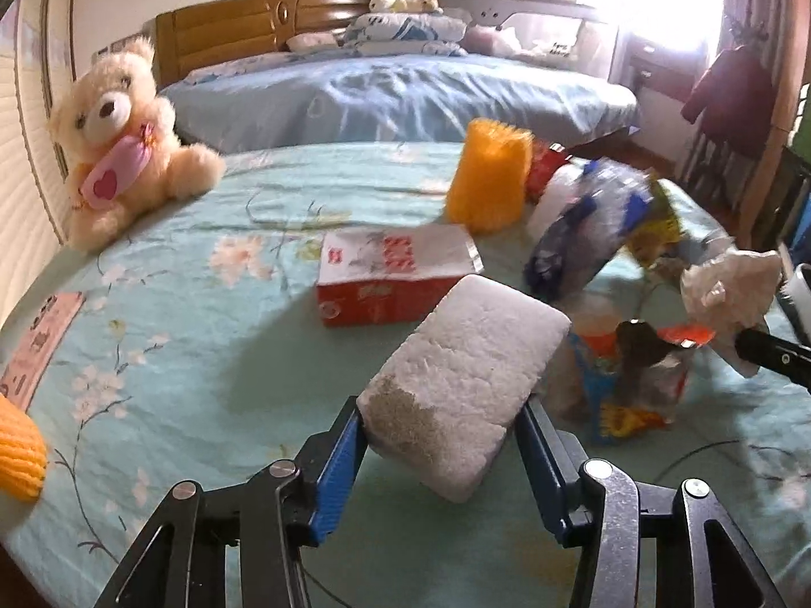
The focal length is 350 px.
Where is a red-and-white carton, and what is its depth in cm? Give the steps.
Pixel: (394, 275)
Edges: (317, 280), (482, 268)
Size in pixels = sqrt((482 - 317)**2 + (280 - 268)**2) = 165 px
Physical size ~ 8.4 cm
Distance = focal length * physical size / size in pixels = 350 * 8.4 / 165 = 17.8 cm
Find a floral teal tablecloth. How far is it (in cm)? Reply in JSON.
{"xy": [189, 338], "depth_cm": 17.0}
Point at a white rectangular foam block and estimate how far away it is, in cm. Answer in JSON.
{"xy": [467, 372], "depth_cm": 11.4}
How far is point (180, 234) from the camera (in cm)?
24.7
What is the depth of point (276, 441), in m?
0.135
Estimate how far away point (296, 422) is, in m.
0.143
